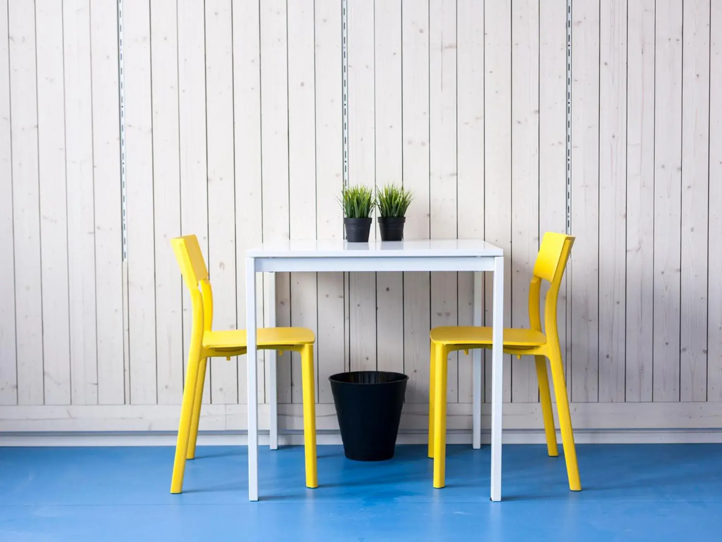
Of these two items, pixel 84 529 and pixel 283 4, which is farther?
pixel 283 4

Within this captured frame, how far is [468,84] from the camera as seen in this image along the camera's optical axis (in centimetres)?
325

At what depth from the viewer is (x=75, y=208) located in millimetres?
3322

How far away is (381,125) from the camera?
327cm

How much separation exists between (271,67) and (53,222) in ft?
3.72

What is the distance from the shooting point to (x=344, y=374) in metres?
3.17

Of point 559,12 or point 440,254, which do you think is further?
point 559,12

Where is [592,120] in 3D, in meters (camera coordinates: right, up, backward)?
(0.96, 0.62, -3.26)

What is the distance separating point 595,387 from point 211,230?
1754 millimetres

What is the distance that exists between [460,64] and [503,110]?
26 centimetres

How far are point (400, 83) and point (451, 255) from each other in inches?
39.9

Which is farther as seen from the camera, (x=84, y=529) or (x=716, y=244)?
(x=716, y=244)

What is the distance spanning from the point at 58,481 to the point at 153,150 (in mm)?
1365

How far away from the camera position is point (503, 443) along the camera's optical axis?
3.31m

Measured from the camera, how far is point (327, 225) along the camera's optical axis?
329cm

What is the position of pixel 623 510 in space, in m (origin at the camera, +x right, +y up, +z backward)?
(0.84, -0.77, -2.51)

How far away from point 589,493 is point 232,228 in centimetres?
174

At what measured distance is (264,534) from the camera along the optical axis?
2328 millimetres

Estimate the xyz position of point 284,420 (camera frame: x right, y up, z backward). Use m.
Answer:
(-0.32, -0.63, -3.32)

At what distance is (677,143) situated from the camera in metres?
3.26

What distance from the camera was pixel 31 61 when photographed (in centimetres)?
328
